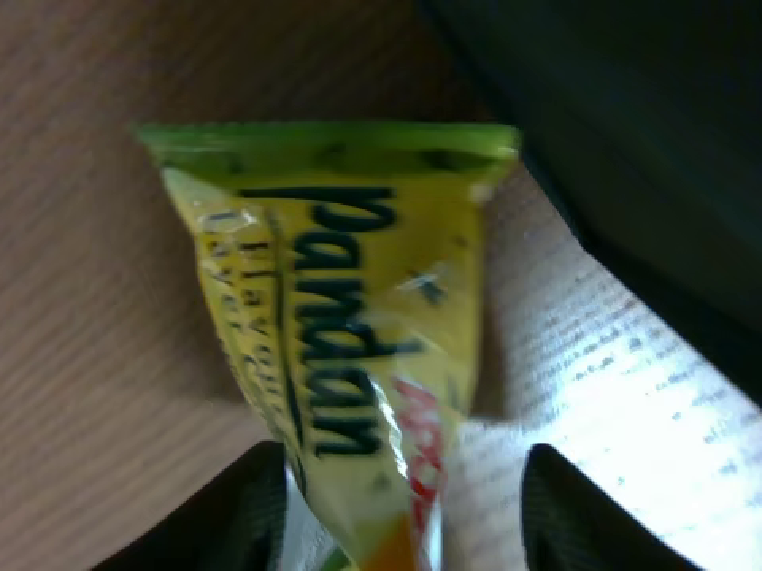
Distance from the claw tips to the packet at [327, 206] is estimated at 51 mm.
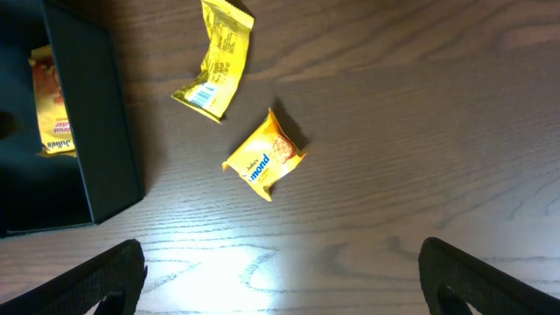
Distance from the claw tips to the yellow packet at [267, 157] is estimated at 183 mm.
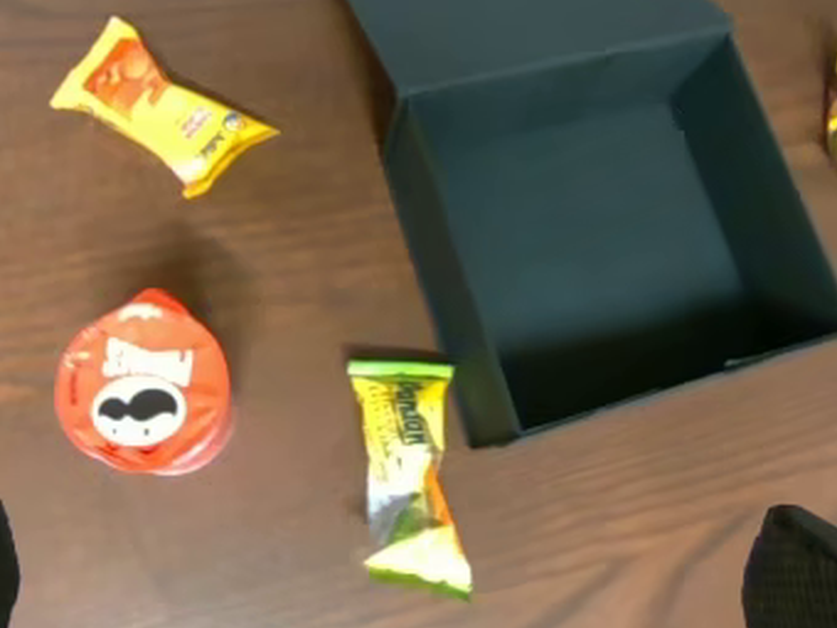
Distance from the claw tips to the red can is estimated at 265 mm.
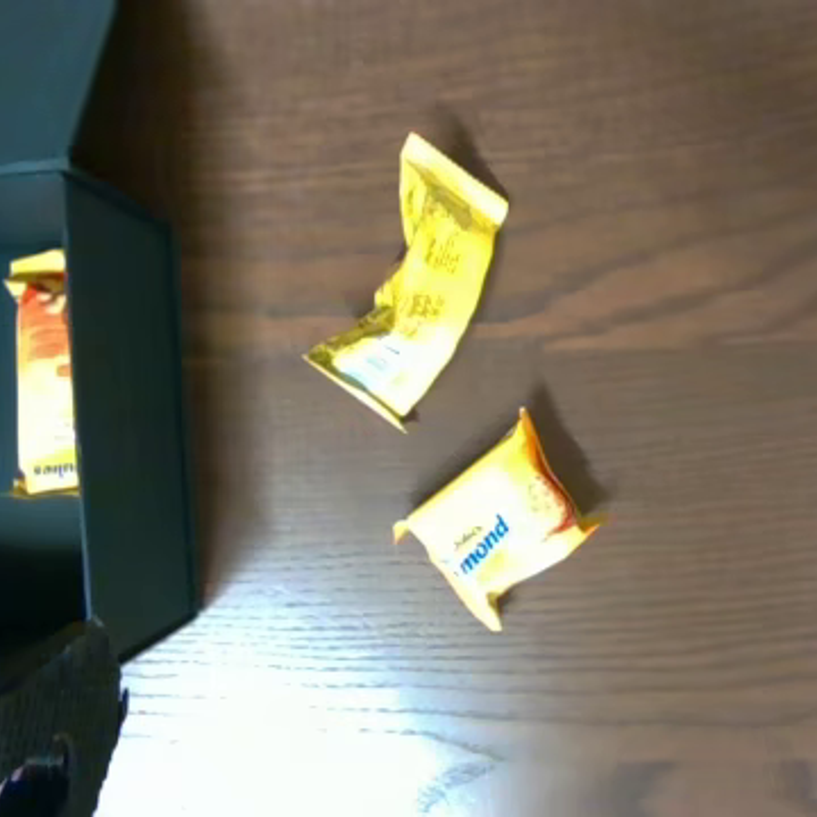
Distance from the claw tips to the yellow packet at [384, 359] is estimated at 209 mm.
